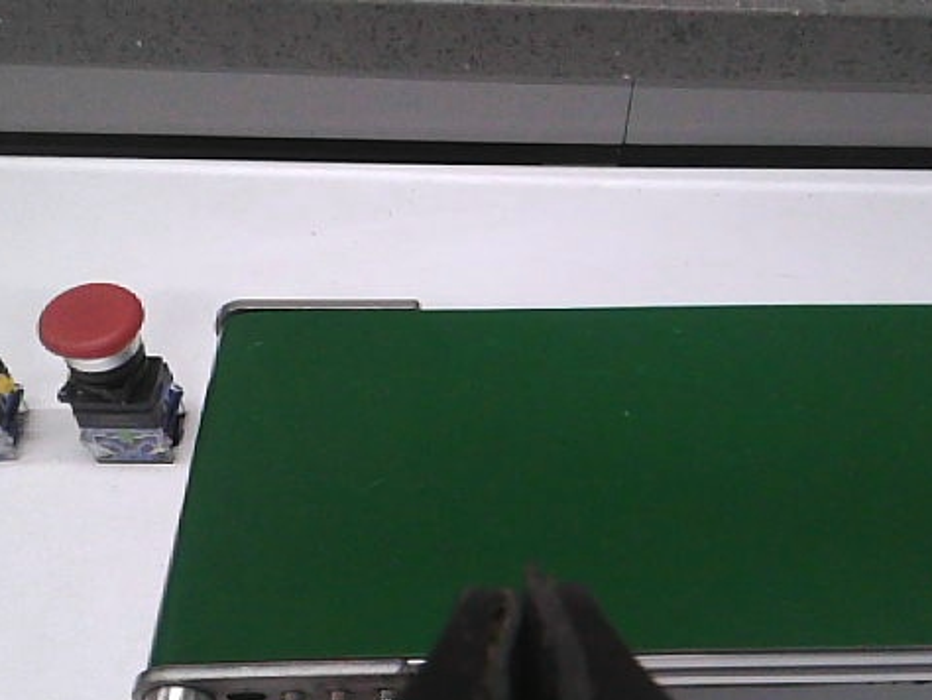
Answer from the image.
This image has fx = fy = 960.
> The red-capped button less wide than 2 cm?
Nope
> Camera distance of the red-capped button?
Around 36.5 cm
